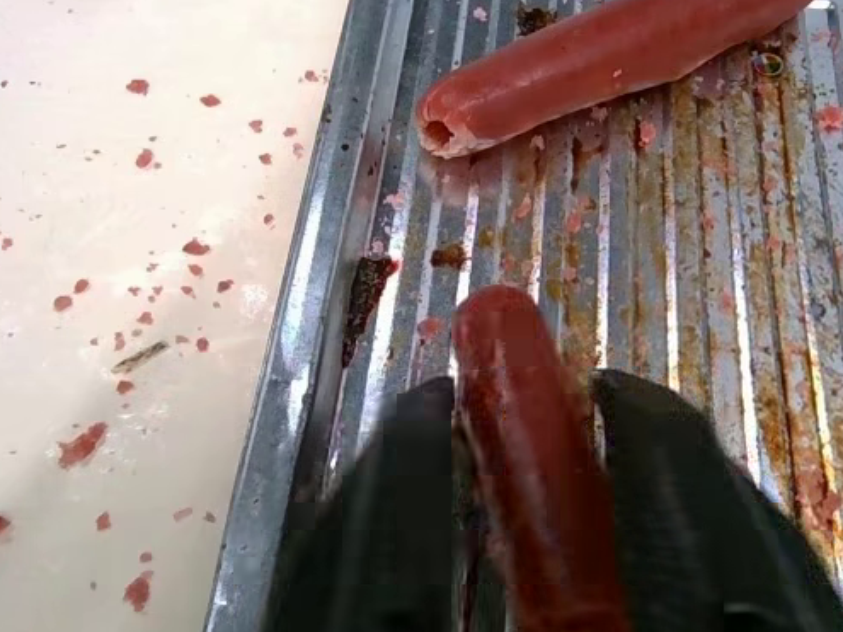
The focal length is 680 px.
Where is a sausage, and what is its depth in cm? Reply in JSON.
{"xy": [644, 40], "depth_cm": 12.9}
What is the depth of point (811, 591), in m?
0.061
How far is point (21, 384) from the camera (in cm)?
11.4
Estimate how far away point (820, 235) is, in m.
0.129
